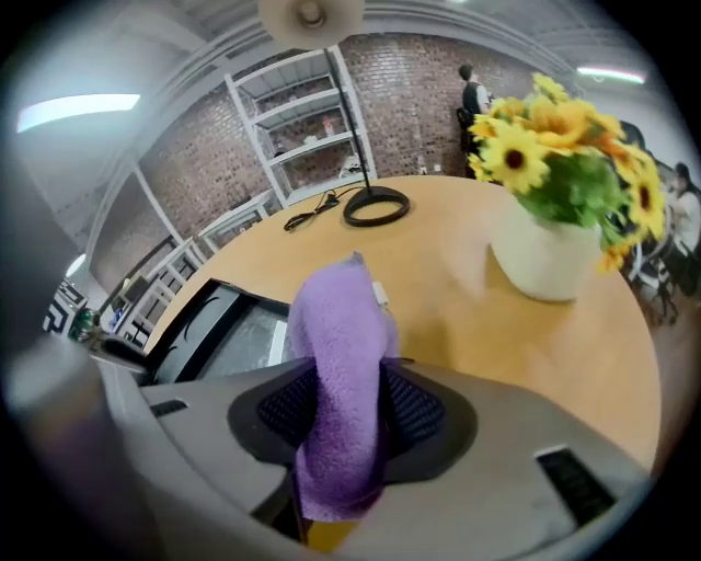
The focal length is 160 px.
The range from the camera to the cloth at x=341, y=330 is 8.8cm.
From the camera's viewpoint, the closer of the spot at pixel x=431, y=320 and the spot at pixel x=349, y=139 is the spot at pixel x=431, y=320.
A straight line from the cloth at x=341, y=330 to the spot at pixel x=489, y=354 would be 11.6cm long.
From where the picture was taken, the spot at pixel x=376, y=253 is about 22.7cm away.
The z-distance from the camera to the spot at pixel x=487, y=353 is 9.9cm.
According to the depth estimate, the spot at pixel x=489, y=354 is 9.8cm from the camera.
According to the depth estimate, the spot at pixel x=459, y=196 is 28.3cm from the camera.
